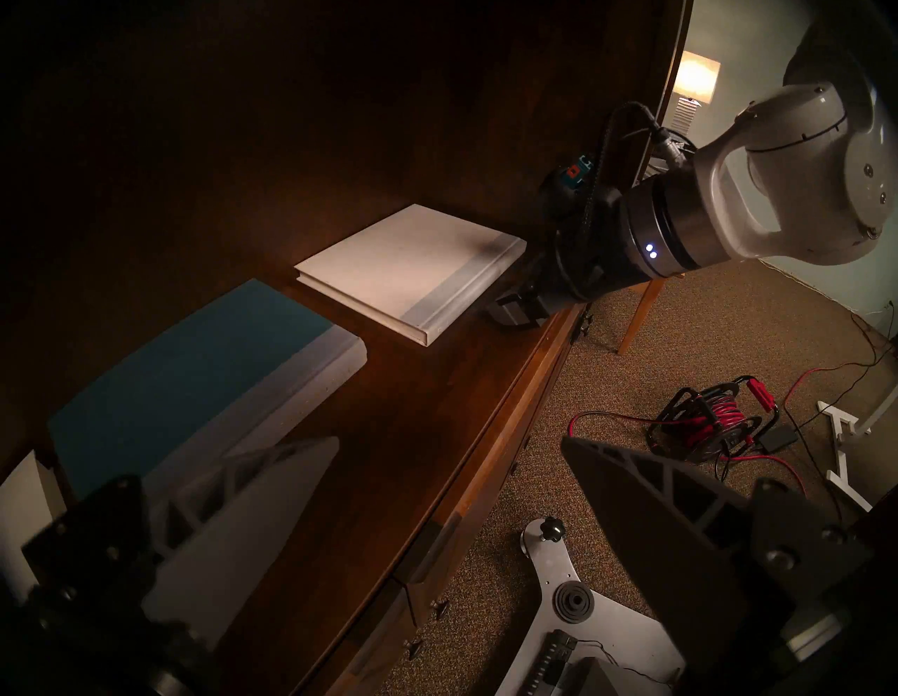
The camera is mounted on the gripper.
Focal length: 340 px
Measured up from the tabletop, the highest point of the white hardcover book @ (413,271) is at 2.2cm.
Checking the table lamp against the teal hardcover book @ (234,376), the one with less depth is the teal hardcover book.
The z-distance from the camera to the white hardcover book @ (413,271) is 39.5cm.
